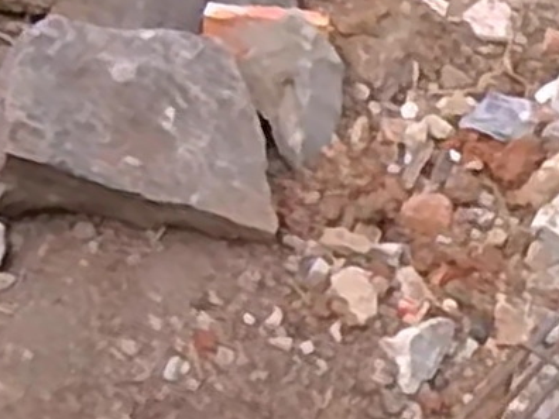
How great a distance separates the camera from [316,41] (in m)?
1.218

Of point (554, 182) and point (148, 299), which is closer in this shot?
point (148, 299)

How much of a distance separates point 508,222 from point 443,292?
0.128 meters

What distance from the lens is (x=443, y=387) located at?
3.729ft

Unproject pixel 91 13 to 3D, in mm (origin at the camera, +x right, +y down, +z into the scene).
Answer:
(-215, -225, 1227)

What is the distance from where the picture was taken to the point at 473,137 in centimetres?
127.6

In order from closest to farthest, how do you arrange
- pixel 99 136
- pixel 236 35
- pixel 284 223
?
1. pixel 99 136
2. pixel 284 223
3. pixel 236 35

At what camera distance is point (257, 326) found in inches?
43.97

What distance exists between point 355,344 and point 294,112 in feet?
0.904

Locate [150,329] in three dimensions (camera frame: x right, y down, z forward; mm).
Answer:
(-131, 122, 1092)

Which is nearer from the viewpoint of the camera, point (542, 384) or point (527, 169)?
point (542, 384)

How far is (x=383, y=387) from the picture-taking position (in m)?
1.128

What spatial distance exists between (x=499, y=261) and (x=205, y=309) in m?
0.348

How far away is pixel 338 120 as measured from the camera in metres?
1.255

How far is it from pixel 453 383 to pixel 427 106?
0.372m

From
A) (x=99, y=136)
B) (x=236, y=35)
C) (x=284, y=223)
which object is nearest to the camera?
(x=99, y=136)

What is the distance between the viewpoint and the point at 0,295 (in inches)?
43.53

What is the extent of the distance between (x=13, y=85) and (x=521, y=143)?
59.6 cm

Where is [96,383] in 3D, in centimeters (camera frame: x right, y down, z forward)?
(-17.7, 16.9, 105.3)

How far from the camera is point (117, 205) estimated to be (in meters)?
1.100

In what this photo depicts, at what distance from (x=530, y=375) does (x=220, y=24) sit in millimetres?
566

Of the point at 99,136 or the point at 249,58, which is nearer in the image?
the point at 99,136

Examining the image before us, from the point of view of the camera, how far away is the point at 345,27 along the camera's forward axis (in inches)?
51.85
